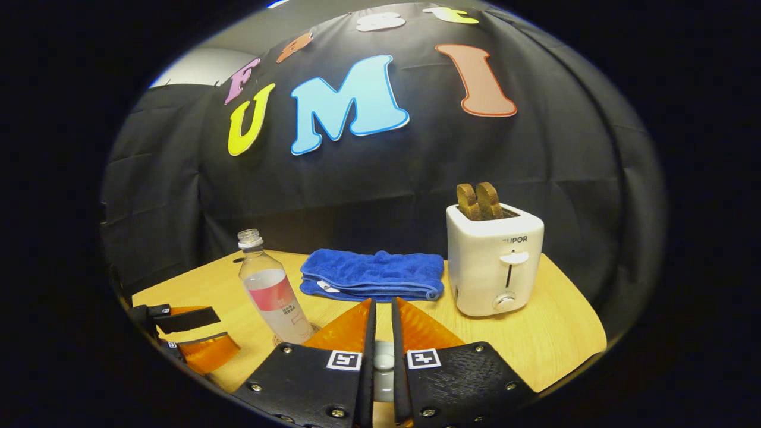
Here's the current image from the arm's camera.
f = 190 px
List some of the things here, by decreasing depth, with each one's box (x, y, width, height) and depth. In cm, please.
colorful letter sign: [228, 83, 47, 73]; 52.1 cm
colorful letter sign: [291, 55, 118, 100]; 38.7 cm
blue towel: [300, 249, 144, 54]; 36.8 cm
toasted bread slice: [457, 184, 24, 37]; 27.6 cm
toasted bread slice: [476, 182, 28, 38]; 26.8 cm
white toaster: [446, 204, 98, 112]; 19.8 cm
clear plastic bottle: [238, 229, 75, 115]; 16.3 cm

